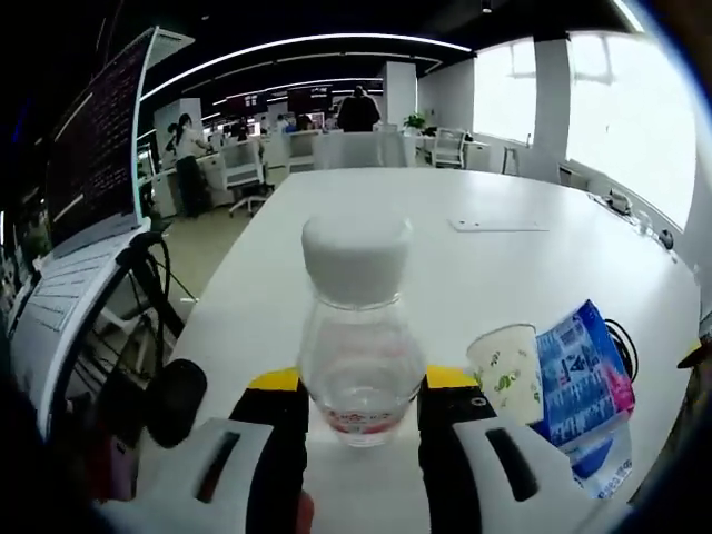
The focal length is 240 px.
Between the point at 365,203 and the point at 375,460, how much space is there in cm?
52.3

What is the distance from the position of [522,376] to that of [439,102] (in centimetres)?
595.4

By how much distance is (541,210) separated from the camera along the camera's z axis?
562 mm

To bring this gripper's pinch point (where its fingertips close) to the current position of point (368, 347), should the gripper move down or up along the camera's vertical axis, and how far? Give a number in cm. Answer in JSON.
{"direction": "up", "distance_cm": 2.3}

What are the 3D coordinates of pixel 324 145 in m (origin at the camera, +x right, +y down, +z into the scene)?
(-0.171, -0.529, 0.929)

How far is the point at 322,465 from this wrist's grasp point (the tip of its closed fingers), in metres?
0.106

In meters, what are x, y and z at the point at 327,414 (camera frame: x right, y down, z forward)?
(-0.016, 0.066, 0.089)

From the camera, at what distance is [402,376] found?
79mm

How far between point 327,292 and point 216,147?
340.4 cm

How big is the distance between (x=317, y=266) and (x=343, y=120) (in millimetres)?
2714

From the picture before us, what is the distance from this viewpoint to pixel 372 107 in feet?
7.084

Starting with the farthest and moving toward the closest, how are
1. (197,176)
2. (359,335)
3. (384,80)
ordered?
(384,80)
(197,176)
(359,335)

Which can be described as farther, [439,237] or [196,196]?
[196,196]

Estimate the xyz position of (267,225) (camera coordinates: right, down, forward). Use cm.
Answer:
(-20.8, -8.7, 47.7)

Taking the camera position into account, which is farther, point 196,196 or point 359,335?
point 196,196

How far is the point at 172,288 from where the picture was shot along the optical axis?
58.76 inches

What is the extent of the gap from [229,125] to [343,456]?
380.5 centimetres

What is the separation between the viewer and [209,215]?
273.1 cm

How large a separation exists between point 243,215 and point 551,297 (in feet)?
9.847

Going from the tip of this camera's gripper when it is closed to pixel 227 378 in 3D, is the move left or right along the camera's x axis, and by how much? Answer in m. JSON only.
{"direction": "left", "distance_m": 0.134}

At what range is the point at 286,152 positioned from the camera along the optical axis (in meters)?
2.289

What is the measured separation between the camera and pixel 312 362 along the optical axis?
0.084 meters

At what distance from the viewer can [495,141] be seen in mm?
2905

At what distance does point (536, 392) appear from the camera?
114mm

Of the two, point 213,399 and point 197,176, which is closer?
point 213,399

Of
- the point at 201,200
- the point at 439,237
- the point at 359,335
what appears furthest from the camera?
the point at 201,200

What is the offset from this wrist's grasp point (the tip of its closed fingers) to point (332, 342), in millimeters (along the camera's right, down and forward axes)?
(-8, -24, -48)
